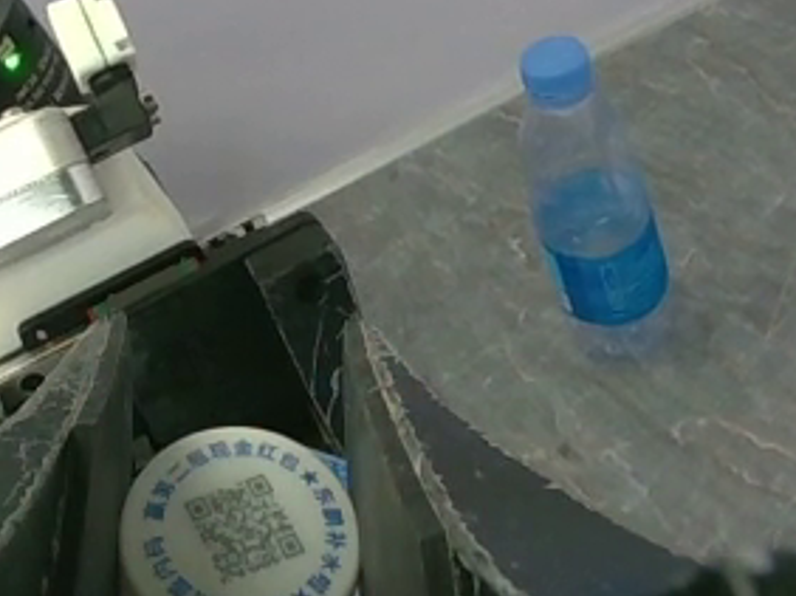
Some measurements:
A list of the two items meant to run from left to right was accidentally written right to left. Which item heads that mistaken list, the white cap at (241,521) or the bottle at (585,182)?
The bottle
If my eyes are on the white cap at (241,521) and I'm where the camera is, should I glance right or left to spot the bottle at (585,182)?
Right
